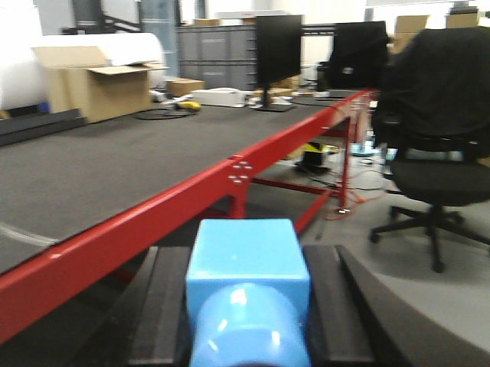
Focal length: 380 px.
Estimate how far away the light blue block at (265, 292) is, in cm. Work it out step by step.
Physical size ≈ 3.0 cm
Edge pixels: (186, 293), (309, 292)
Size in pixels = √((309 − 186)² + (293 − 292)²) = 123 px
Depth = focal length × physical size ÷ size in pixels = 380 × 3.0 ÷ 123 = 9.3 cm
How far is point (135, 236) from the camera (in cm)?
80.4
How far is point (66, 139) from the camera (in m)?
1.324
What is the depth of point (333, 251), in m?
0.109
